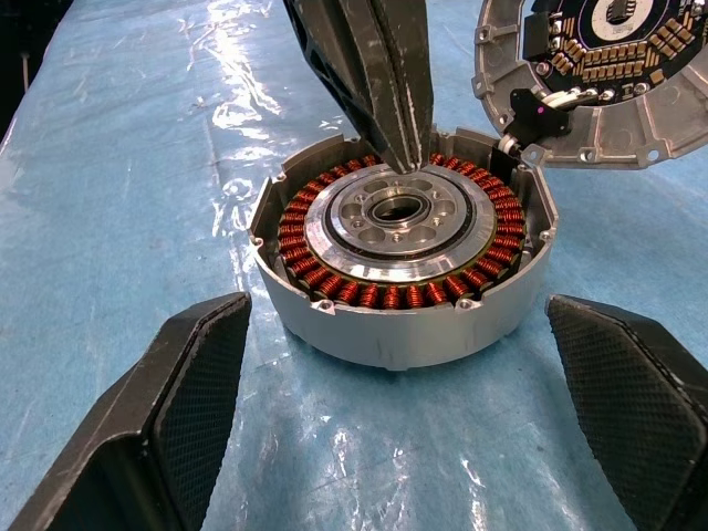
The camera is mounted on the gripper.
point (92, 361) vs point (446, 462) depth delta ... 37 millimeters.
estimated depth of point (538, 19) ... 135 millimeters.
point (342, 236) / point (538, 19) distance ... 93 millimeters.
